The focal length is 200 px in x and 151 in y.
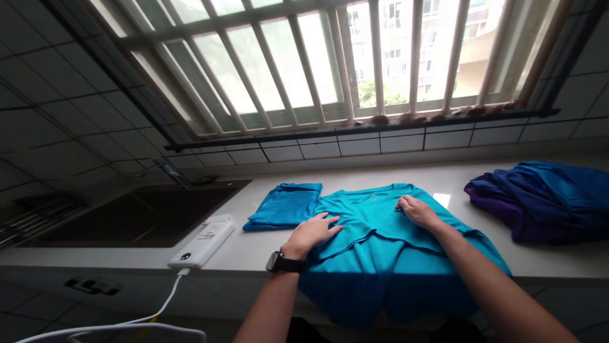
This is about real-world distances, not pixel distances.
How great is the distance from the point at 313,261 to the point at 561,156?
0.951 m

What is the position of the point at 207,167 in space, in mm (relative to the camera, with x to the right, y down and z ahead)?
(-410, -10, 999)

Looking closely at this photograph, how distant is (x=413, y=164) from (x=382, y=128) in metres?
0.254

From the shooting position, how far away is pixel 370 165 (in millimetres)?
784

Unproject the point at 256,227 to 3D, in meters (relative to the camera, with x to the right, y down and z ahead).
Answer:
(-0.115, 0.186, 0.505)

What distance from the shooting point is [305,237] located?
1.130ft

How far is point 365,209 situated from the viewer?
0.473 meters

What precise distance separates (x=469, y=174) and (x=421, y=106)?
16.33 inches

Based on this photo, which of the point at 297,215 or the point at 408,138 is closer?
the point at 297,215

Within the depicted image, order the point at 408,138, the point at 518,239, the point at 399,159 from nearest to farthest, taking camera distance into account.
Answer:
the point at 518,239 → the point at 408,138 → the point at 399,159

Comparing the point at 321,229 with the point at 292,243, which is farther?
the point at 321,229

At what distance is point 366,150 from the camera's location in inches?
27.94

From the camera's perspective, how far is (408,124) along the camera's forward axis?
1.980ft

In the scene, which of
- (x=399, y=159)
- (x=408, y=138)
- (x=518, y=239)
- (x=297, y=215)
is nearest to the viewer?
(x=518, y=239)

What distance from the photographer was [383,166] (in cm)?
78.2

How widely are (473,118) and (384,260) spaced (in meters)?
0.612

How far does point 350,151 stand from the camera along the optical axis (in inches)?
28.81

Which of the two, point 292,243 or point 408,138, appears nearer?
point 292,243

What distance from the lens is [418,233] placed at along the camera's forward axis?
340 millimetres

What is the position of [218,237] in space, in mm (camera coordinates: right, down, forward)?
(-199, 211, 499)

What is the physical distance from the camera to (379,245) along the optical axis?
34.2 cm

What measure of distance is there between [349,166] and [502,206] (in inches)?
21.89

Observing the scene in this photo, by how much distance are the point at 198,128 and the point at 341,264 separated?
2.659 ft
